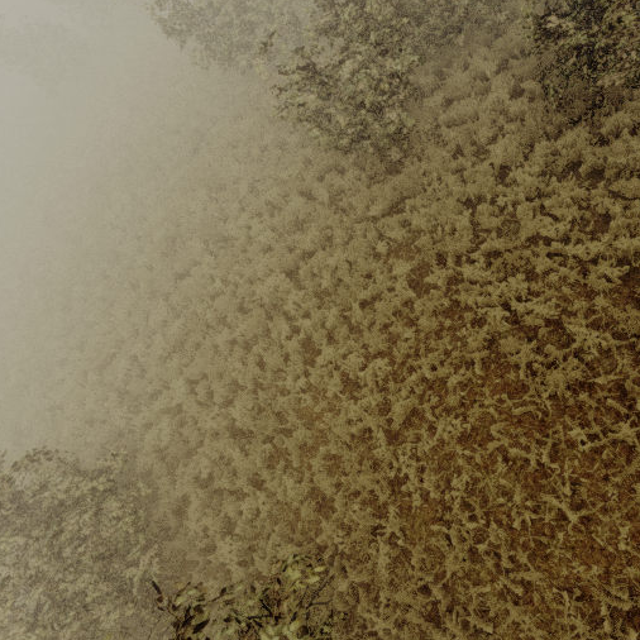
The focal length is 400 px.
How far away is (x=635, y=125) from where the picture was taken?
761 cm

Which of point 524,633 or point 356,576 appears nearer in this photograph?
point 524,633

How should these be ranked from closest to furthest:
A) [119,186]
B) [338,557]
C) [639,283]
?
[639,283]
[338,557]
[119,186]

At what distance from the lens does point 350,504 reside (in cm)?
794

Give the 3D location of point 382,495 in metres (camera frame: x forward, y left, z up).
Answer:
(7.64, -1.17, -3.21)

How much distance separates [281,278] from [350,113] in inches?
168

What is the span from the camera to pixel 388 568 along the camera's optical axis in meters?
7.36

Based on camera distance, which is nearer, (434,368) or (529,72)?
(434,368)

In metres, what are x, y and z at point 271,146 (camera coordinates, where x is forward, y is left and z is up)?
(13.03, 1.58, 5.73)

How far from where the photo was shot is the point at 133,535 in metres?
8.92

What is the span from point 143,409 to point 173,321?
2.49 metres

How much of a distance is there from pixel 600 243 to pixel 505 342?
2344 millimetres

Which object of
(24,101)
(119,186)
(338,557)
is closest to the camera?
(338,557)

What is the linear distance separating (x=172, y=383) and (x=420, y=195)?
318 inches

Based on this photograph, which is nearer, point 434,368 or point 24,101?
point 434,368

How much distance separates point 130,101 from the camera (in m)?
19.4

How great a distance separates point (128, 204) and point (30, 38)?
16.4 meters

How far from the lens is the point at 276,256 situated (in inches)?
438

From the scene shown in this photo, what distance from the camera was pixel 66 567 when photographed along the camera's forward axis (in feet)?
27.0

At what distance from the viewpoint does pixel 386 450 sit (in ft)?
25.7

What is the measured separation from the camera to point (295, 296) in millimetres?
9796

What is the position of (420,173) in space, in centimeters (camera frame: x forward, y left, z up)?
(974, -249, 361)

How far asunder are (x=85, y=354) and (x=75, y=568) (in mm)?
7689
